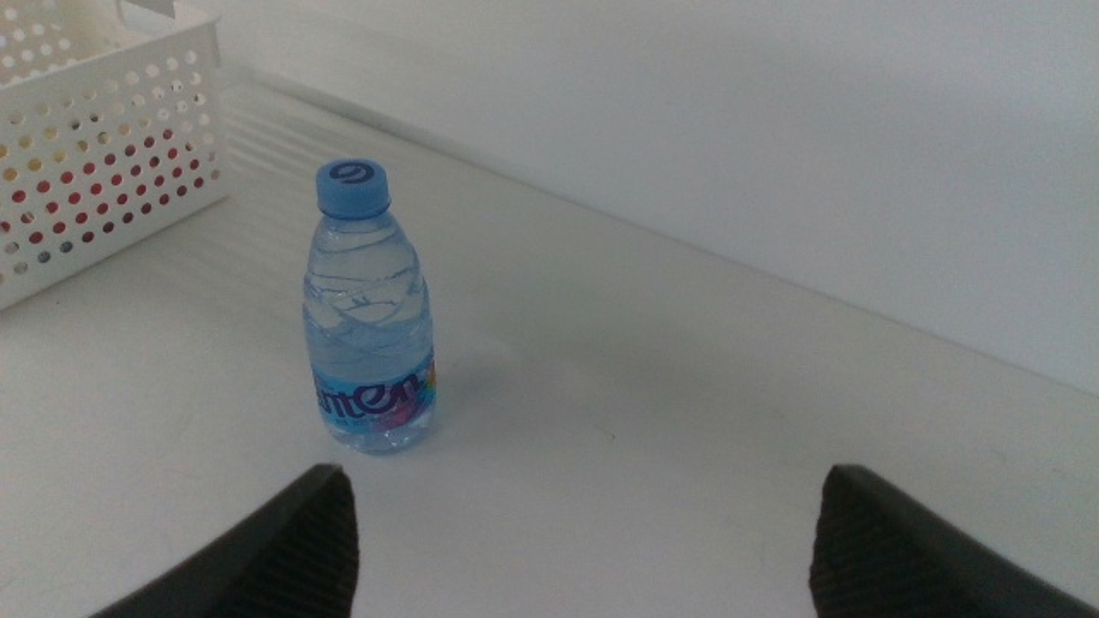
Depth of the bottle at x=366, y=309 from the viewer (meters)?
~0.376 m
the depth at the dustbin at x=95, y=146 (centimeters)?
~50.5 cm
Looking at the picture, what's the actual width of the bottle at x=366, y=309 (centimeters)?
~6.2 cm
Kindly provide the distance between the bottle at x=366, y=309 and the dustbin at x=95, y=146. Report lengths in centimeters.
~26.4 cm
